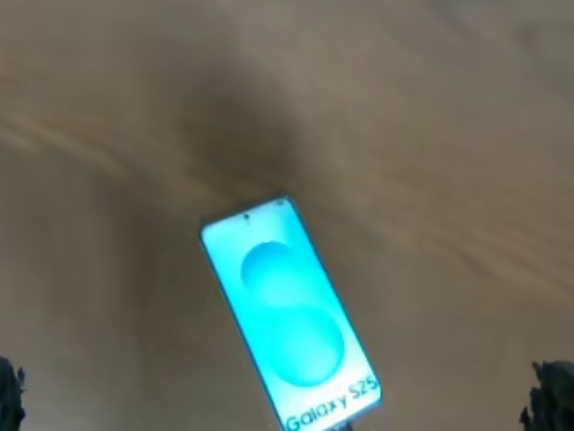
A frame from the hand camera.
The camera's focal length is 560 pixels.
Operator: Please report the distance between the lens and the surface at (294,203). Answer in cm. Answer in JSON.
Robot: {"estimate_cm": 39.4}
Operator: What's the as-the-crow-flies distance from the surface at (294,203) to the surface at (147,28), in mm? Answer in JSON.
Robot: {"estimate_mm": 170}
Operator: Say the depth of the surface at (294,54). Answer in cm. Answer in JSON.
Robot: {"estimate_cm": 43.9}
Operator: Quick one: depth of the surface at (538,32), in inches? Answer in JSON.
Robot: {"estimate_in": 20.8}
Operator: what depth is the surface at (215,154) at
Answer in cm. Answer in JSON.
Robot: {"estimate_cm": 39.0}
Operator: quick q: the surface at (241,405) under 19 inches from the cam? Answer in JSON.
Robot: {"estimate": true}
